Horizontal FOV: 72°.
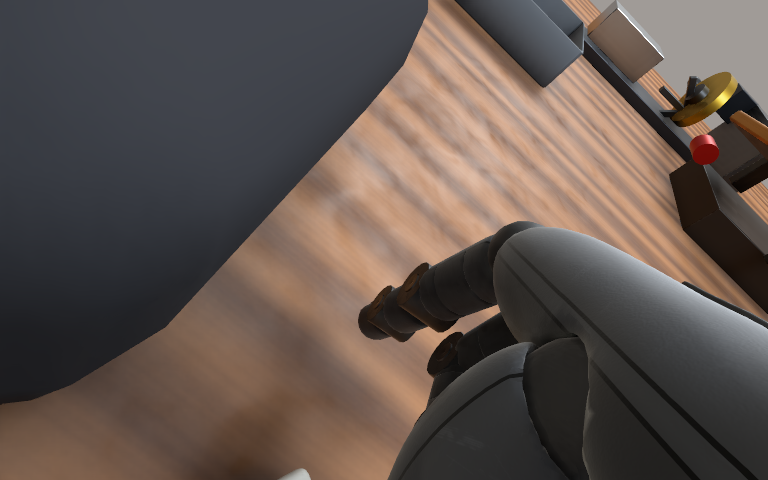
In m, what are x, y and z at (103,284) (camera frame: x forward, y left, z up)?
(0.091, 0.049, -0.008)

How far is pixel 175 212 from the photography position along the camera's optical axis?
9.3 cm

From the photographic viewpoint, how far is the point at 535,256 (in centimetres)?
11.1

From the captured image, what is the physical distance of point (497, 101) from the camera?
527 millimetres

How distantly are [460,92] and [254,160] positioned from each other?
0.401 m

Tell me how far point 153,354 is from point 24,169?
12.4 cm

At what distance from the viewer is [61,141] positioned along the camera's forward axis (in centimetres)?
7.5

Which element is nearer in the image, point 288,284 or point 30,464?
point 30,464

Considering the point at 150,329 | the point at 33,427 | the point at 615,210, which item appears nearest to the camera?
the point at 150,329

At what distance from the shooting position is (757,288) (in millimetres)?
698

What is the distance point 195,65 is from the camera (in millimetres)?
91

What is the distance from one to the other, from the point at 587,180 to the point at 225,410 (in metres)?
0.481

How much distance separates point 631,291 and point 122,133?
0.084 meters

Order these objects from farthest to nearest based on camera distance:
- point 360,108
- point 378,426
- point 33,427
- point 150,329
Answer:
1. point 378,426
2. point 360,108
3. point 33,427
4. point 150,329

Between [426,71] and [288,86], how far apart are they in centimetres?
36.2

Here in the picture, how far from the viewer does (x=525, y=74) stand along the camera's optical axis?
63.6 cm

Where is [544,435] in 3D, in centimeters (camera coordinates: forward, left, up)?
(8.0, -2.4, -3.0)

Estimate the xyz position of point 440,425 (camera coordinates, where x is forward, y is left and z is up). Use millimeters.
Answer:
(89, -10, -31)

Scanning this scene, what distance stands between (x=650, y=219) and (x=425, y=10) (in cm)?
50.6

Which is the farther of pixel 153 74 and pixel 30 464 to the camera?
pixel 30 464

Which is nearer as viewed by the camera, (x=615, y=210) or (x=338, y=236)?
(x=338, y=236)

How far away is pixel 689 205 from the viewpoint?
710 mm

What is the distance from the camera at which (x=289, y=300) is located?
0.763 feet
